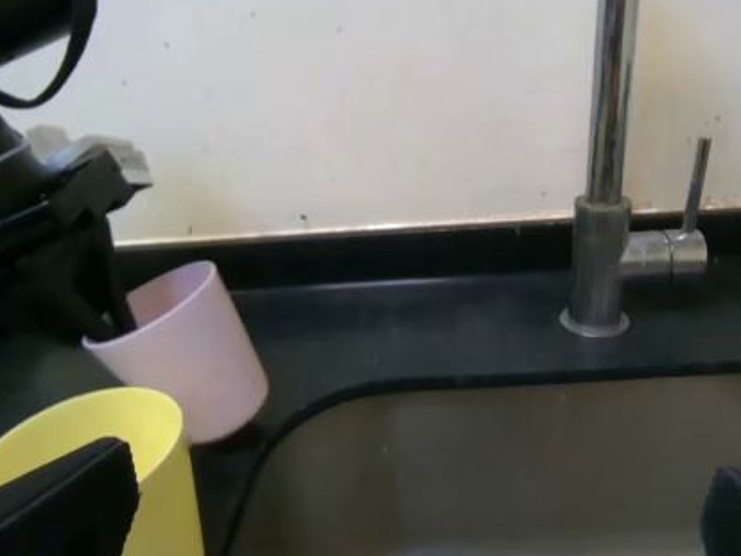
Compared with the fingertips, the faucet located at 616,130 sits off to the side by 11.8 cm right.
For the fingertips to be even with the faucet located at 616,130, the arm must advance 29.6 cm.
